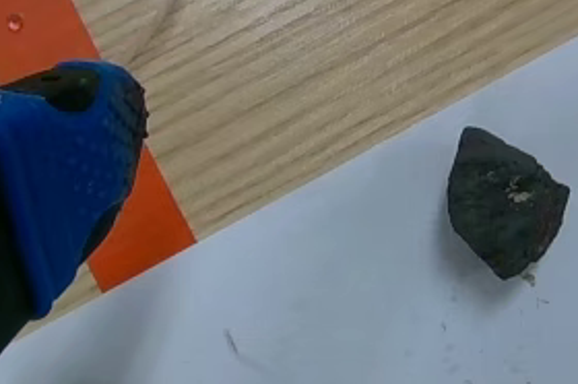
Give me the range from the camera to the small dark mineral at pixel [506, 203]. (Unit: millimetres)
~153 millimetres
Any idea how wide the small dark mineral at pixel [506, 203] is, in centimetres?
~2.4 centimetres
